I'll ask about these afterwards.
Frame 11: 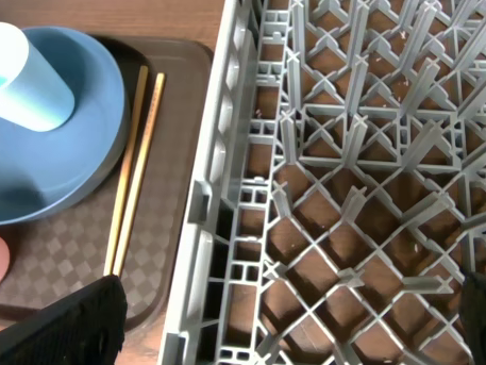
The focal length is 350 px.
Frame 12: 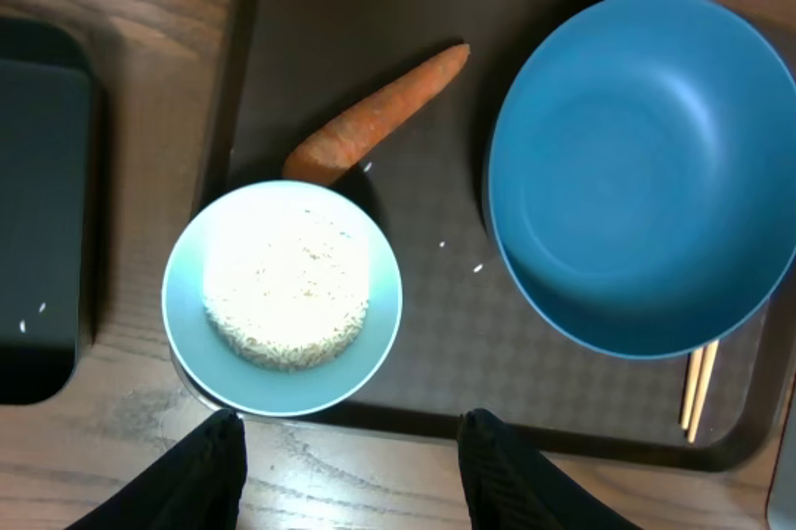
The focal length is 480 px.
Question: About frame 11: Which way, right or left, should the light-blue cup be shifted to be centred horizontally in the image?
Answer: Right.

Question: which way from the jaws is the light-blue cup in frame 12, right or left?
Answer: Left.

